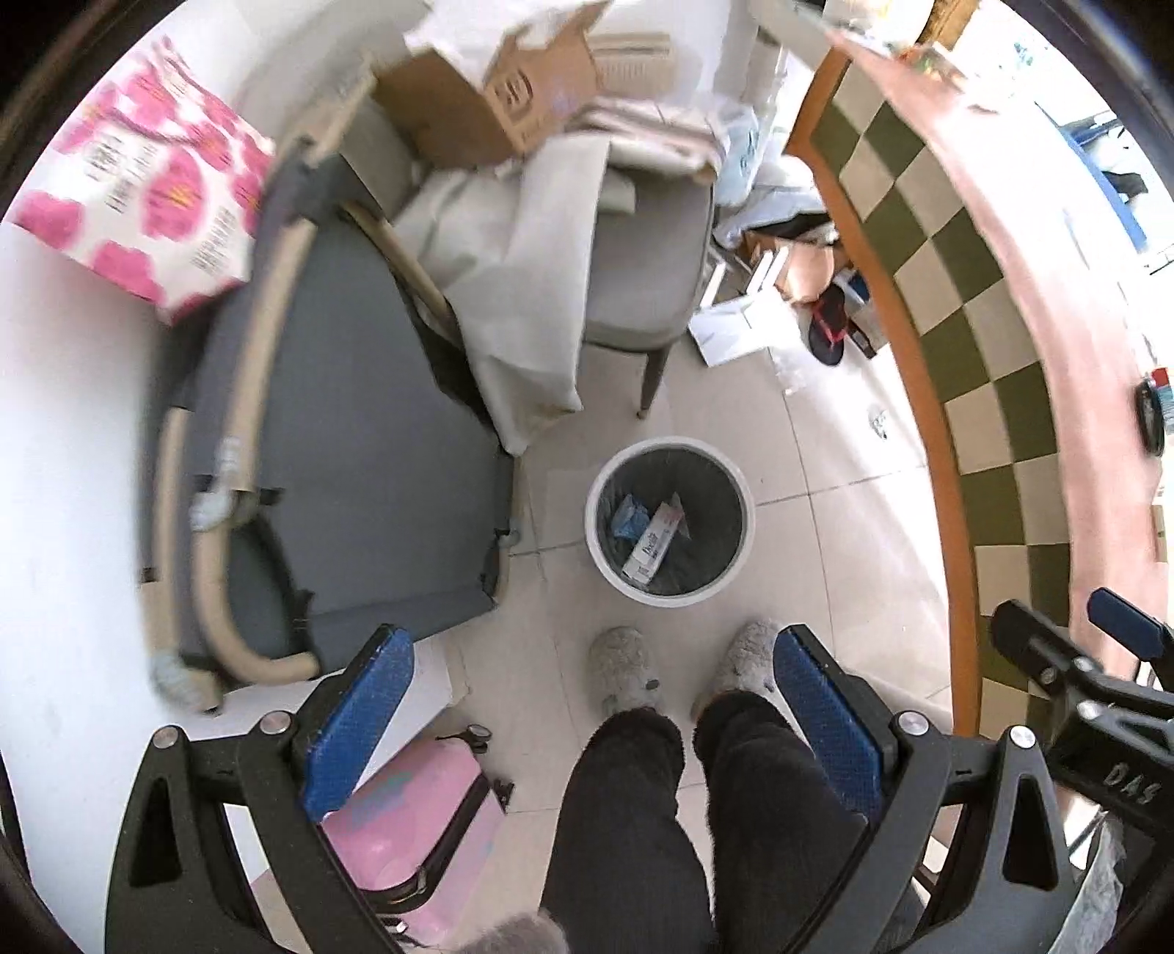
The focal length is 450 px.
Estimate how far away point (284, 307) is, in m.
0.230
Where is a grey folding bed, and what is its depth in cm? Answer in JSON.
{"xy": [353, 441], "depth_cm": 36.0}
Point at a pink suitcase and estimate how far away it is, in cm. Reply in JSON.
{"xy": [412, 823], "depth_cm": 48.3}
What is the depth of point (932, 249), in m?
0.285
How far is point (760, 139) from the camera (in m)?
0.536
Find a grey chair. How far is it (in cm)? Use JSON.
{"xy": [646, 257], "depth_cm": 50.8}
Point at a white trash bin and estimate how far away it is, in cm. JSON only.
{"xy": [599, 547], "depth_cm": 63.5}
